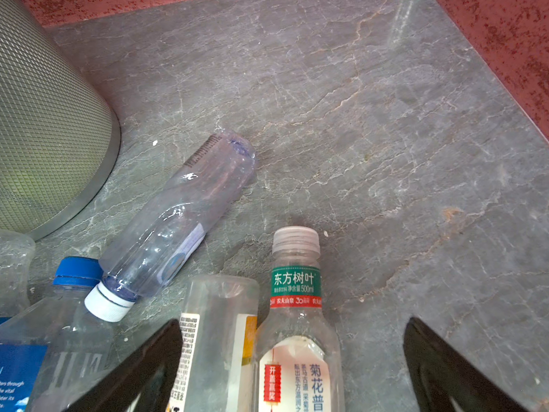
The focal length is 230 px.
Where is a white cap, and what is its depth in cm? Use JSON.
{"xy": [104, 305], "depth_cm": 18.6}
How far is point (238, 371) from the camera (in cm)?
15.3
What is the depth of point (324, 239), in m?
0.234
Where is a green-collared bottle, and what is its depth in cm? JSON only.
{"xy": [297, 362], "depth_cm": 14.5}
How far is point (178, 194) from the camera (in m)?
0.203
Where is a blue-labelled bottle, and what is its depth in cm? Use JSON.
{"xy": [143, 259], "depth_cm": 18.8}
